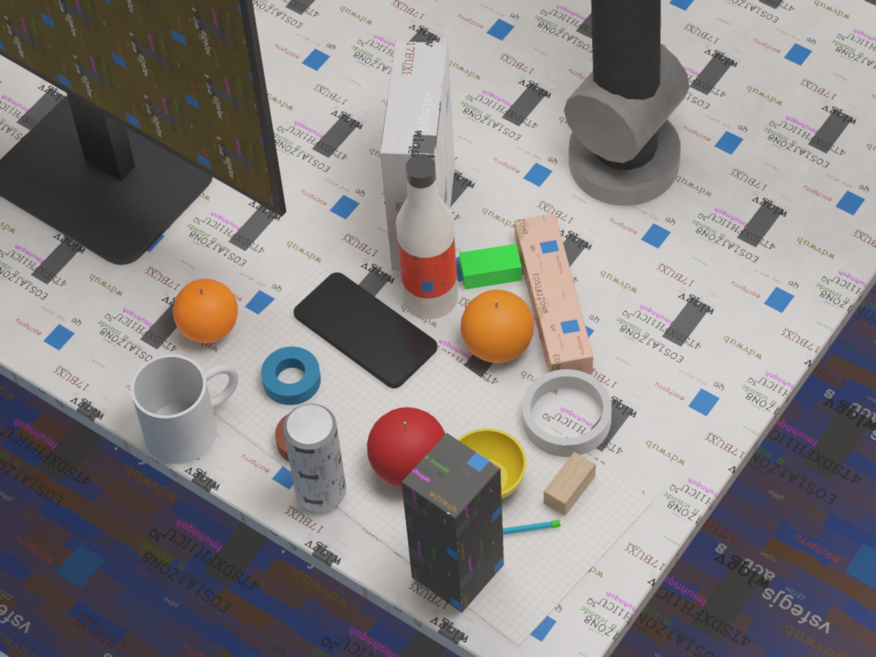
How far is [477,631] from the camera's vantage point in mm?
2258

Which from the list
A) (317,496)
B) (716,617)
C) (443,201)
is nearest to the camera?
(317,496)

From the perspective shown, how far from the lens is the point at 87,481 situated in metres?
3.34

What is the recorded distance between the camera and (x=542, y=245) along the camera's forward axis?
8.115 feet

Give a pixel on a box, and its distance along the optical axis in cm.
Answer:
(416, 125), 235.0 cm

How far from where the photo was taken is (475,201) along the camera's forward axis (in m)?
2.56

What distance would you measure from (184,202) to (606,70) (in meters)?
0.51

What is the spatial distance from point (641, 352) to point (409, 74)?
0.39m

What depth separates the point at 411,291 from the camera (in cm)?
243.6

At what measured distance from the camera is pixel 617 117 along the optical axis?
242.1 cm

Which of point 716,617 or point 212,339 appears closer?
point 212,339

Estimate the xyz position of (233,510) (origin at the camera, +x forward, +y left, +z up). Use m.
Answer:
(2.358, 0.212, -0.189)

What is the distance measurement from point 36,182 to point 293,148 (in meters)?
0.29

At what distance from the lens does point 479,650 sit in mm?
2246

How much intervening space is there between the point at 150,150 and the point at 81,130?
92mm

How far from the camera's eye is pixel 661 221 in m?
2.53

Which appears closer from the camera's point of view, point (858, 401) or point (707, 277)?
point (707, 277)

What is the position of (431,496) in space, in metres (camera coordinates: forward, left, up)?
(2.121, 0.006, -0.156)
